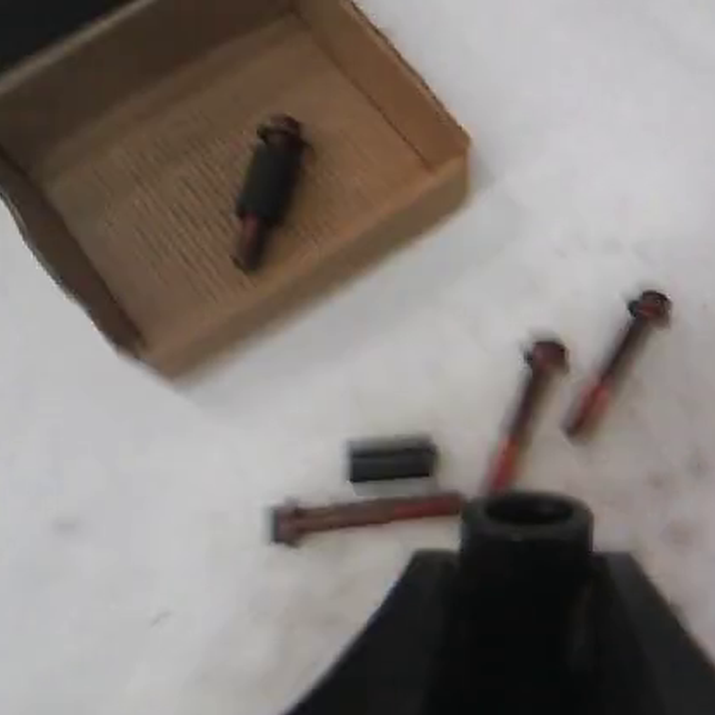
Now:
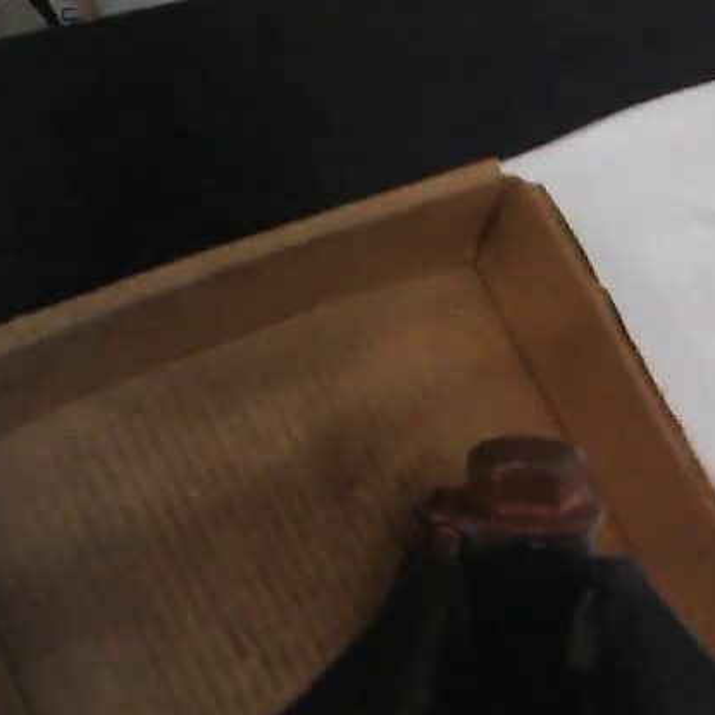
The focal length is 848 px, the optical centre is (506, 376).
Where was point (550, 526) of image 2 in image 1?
moved
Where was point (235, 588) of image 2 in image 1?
[127, 175]
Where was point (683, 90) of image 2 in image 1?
out of view
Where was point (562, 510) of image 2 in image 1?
moved
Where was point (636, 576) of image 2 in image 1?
on the gripper
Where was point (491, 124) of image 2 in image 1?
out of view
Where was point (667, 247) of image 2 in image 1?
out of view
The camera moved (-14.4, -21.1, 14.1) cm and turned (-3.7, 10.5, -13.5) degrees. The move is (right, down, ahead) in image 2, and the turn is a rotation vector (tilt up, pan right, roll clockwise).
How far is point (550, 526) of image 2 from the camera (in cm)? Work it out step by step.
Match in image 1: it moved, so can't triangulate
Estimated depth ≈ 10.1 cm
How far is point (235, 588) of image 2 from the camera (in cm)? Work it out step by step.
Match in image 1: (127, 175)
Lens distortion: small
Without the rotation = (127, 175) rotated by (3.7, -10.5, 13.5) degrees = (-14, -22)
Disparity in y = -22 − 588 = -610 px
Pixels from centre = -22 − 376 = -398 px
Depth = (focal length × move down − pixels from centre × move ahead) / disparity = (848 × (-21.1) − (-398) × 14.1) / (-610) = (-17892.8 − (-5611.8)) / (-610) = -12281 / (-610) = 20.1 cm
